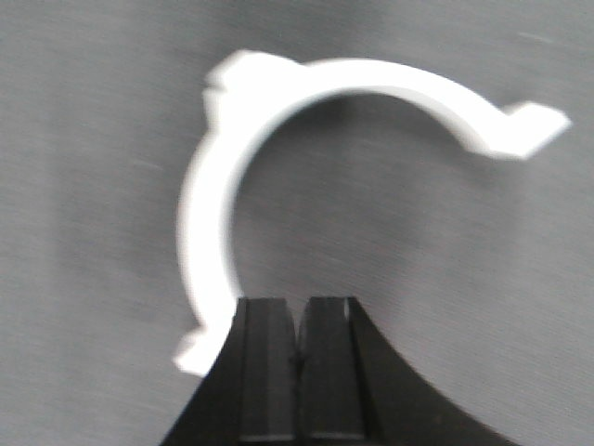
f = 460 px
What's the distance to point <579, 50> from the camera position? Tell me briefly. Depth: 166 mm.
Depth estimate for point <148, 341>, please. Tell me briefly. About 179 mm from the camera.
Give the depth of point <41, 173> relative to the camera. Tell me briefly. Close to 171 mm.
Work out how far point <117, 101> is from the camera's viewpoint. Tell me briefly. 168 mm or so.
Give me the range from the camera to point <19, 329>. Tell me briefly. 178 mm, roughly.
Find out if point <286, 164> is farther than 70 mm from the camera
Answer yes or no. yes
